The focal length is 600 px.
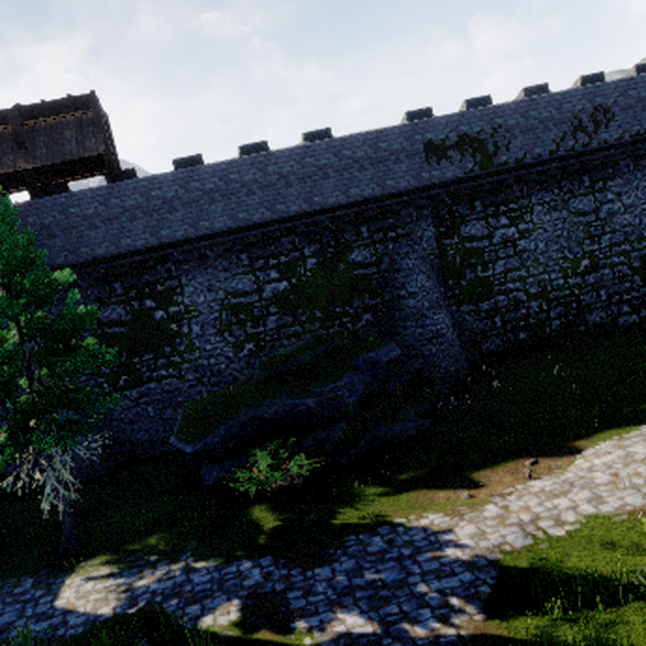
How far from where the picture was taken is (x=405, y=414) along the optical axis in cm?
1937

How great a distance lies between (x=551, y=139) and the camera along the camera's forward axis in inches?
995

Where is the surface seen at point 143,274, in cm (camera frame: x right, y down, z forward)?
(-699, -190, 2261)

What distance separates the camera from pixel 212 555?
1410 cm

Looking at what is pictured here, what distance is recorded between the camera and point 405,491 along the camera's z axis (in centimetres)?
1605

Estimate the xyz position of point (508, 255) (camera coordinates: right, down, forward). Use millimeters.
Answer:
(7739, -2880, 26018)

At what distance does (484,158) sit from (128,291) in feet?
49.7

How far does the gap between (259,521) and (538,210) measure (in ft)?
59.2

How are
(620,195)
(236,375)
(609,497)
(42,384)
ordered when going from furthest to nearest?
1. (620,195)
2. (236,375)
3. (42,384)
4. (609,497)

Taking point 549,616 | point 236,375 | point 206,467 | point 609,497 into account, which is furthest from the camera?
point 236,375

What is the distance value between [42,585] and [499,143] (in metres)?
22.2

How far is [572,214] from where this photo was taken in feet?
86.8

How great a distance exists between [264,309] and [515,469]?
37.9ft

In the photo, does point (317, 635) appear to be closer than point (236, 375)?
Yes

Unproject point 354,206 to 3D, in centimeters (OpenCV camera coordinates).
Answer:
(118, -462, 2382)

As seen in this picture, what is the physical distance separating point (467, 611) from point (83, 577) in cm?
916

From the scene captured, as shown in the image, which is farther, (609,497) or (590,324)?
(590,324)

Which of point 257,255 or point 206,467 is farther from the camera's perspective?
point 257,255

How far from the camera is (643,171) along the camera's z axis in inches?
1063

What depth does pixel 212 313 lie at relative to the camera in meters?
23.4

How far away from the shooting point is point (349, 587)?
39.6 ft

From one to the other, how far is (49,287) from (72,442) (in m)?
3.88

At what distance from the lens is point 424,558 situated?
1258 centimetres
